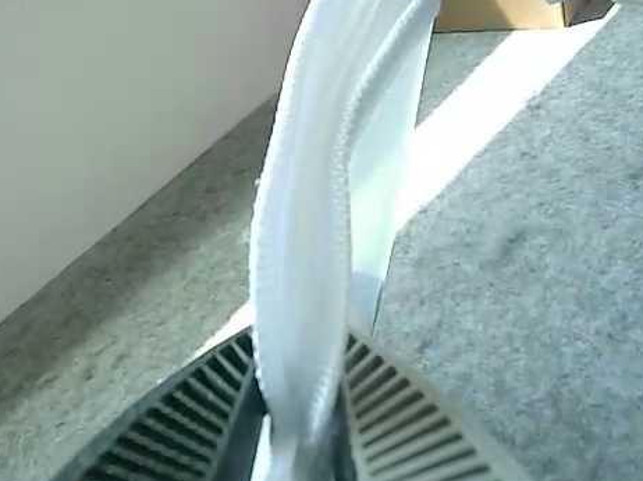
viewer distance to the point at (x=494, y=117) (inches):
17.3
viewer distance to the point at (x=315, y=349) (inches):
4.3
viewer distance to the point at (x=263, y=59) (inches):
25.8
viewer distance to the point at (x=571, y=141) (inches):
15.2
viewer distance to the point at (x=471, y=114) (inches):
17.9
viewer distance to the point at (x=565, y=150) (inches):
15.0
